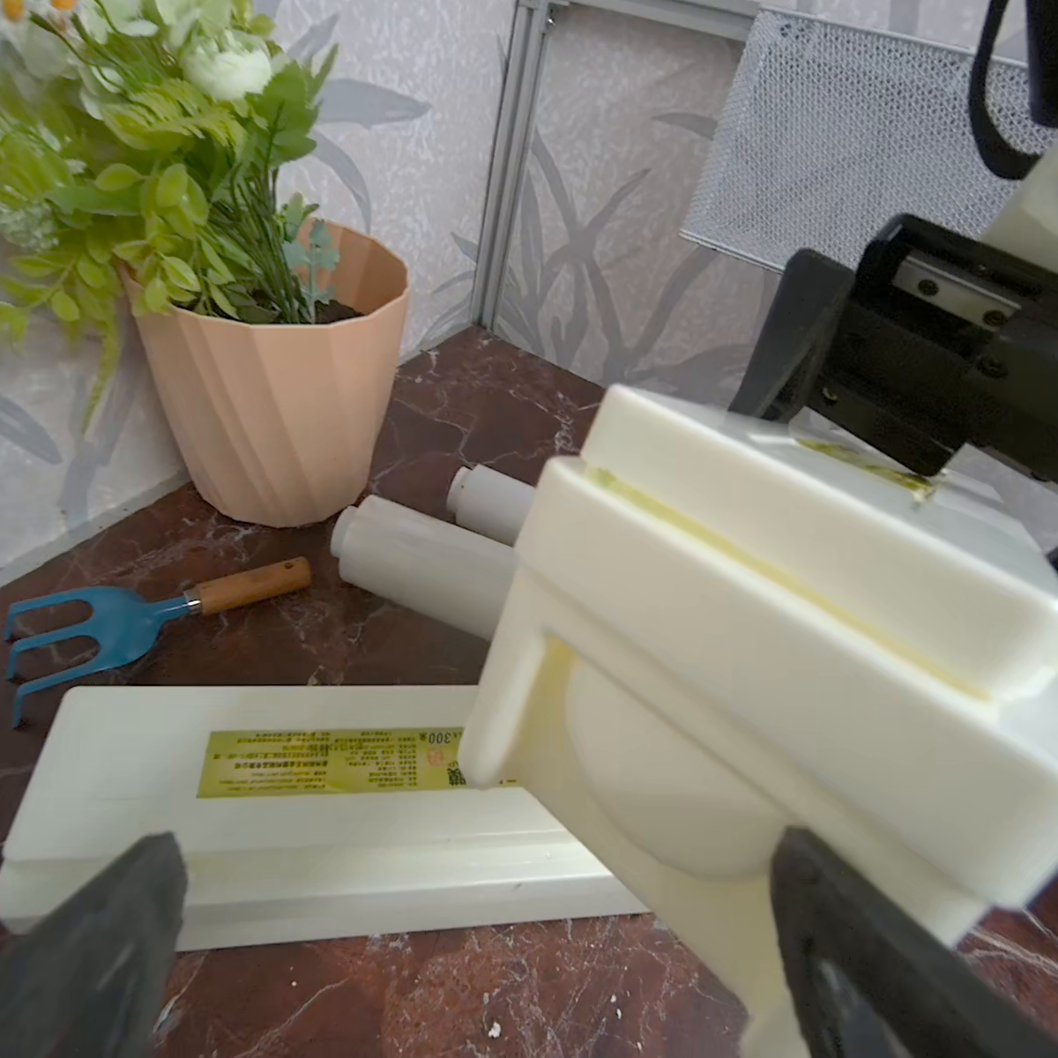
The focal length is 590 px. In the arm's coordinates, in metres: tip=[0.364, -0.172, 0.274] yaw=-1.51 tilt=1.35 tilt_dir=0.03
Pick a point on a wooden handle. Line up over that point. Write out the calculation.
Wooden handle: pixel (253, 586)
Spot straight below the gripper: below the image
Gap right in the image ≈ -0.133 m
Gap up in the image ≈ 0.266 m
Image right, in the arm's axes = (cos(yaw), sin(yaw)) = (cos(-1.51), sin(-1.51)) = (0.061, -0.998)
Image up, in the arm's axes = (-sin(yaw), cos(yaw)) = (0.998, 0.061)
Move = gap right * image right + gap up * image up = -0.133 * (0.061, -0.998) + 0.266 * (0.998, 0.061) = (0.257, 0.149) m
Target = tip + move = (0.364, -0.172) + (0.257, 0.149) = (0.621, -0.023) m
Length of the move = sqrt(0.257^2 + 0.149^2) = 0.297 m
Lined up before moving (within 0.02 m)? 0.297 >= 0.02, so no
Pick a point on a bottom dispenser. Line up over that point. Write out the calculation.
Bottom dispenser: pixel (273, 825)
Spot straight below the gripper: below the image
Gap right in the image ≈ -0.066 m
Gap up in the image ≈ 0.079 m
Image right, in the arm's axes = (cos(yaw), sin(yaw)) = (cos(-1.51), sin(-1.51)) = (0.061, -0.998)
Image up, in the arm's axes = (-sin(yaw), cos(yaw)) = (0.998, 0.061)
Move = gap right * image right + gap up * image up = -0.066 * (0.061, -0.998) + 0.079 * (0.998, 0.061) = (0.075, 0.071) m
Target = tip + move = (0.364, -0.172) + (0.075, 0.071) = (0.439, -0.101) m
Length of the move = sqrt(0.075^2 + 0.071^2) = 0.103 m
Lined up before moving (within 0.02 m)? 0.103 >= 0.02, so no
